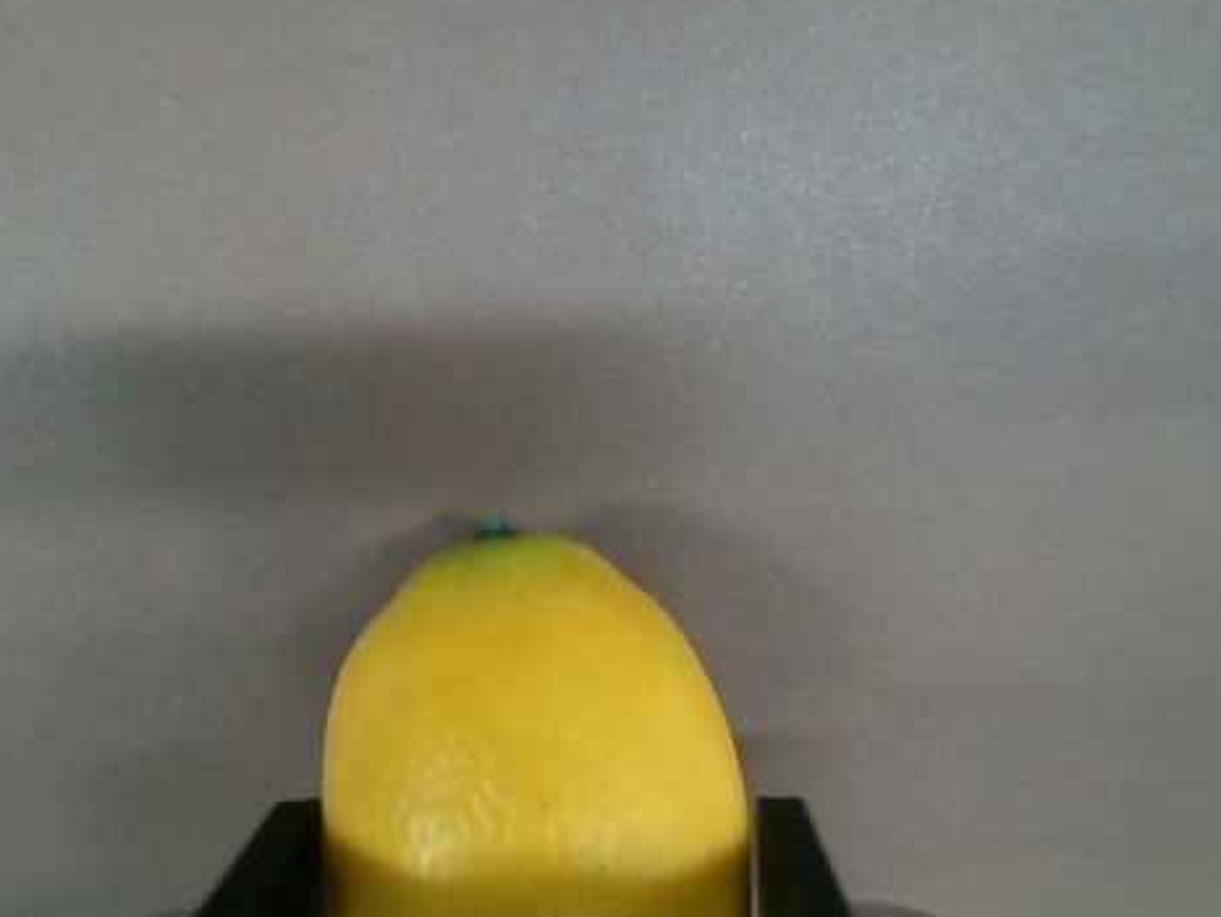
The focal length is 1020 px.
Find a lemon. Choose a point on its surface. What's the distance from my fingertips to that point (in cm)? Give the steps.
Where the fingertips would meet: at (539, 839), depth ≈ 16.4 cm
Lemon: at (533, 787), depth ≈ 12.1 cm
Forward = object depth - fingertip depth = 12.1 - 16.4 = -4.3 cm
Right of the fingertips ≈ 0.2 cm
Down from the fingertips ≈ -2.2 cm
Distance = √(forward² + right² + down²) = √((-4.3)² + 0.2² + (-2.2)²) = 4.8 cm
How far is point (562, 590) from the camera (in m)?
0.141
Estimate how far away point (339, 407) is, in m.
0.165
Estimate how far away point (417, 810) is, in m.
0.123
